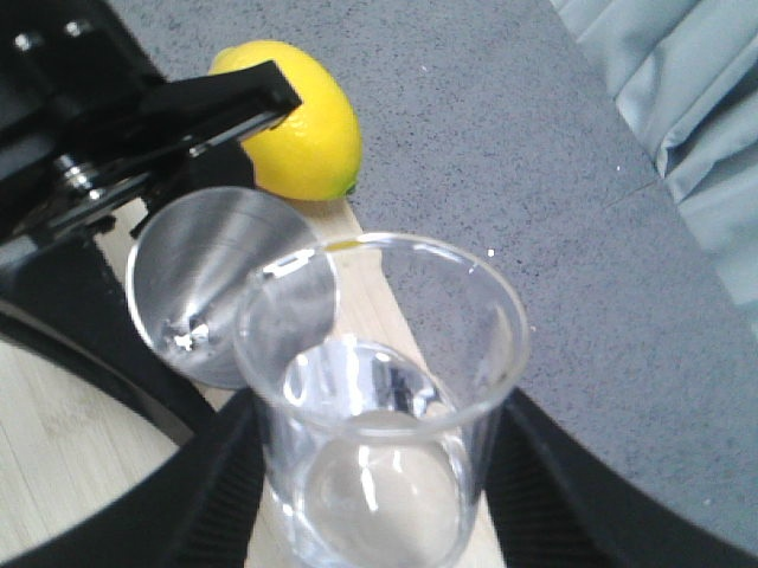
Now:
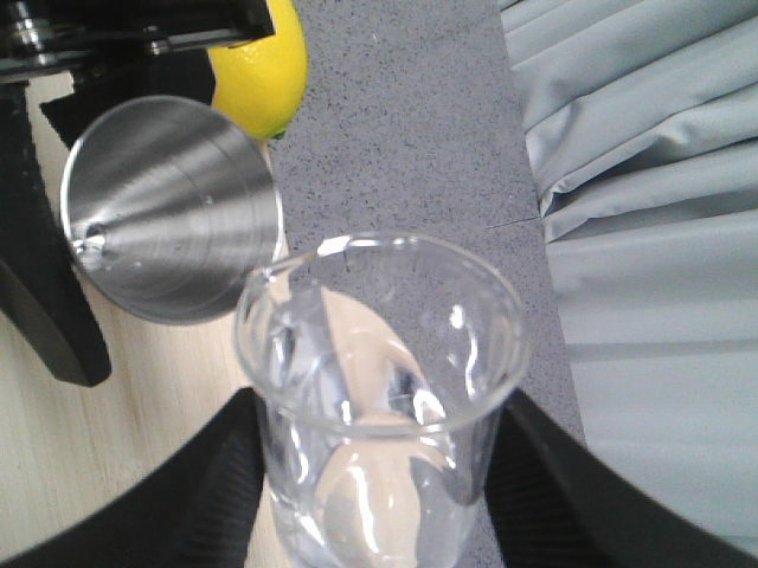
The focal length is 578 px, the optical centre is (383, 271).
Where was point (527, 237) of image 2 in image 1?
[653, 203]
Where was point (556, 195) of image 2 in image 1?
[670, 151]
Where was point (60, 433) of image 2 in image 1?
hidden
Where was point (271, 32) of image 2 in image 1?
[299, 102]
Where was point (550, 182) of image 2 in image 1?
[658, 139]
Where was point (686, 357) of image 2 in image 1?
out of view
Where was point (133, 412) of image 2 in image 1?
hidden
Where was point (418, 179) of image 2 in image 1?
[509, 184]
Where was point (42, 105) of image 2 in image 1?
[131, 232]
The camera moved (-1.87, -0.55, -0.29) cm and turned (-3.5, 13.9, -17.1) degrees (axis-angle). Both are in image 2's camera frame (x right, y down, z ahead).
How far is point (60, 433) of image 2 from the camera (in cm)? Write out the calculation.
Match in image 1: hidden, so can't triangulate
Estimated depth ≈ 22.5 cm
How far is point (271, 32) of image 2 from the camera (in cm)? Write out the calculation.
Match in image 1: (299, 102)
Lens distortion: small
With the camera's turn undone = (299, 102) rotated by (3.5, -13.9, 17.1) degrees = (211, 12)
Shift in x = 211 - 271 = -60 px
Pixels from centre = 211 - 383 = -172 px
Depth = (focal length × move right - pixels from centre × move ahead) / shift = (578 × (-1.87) - (-172) × (-0.29)) / (-60) = (-1080.86 - 49.88) / (-60) = -1130.74 / (-60) = 18.8 cm
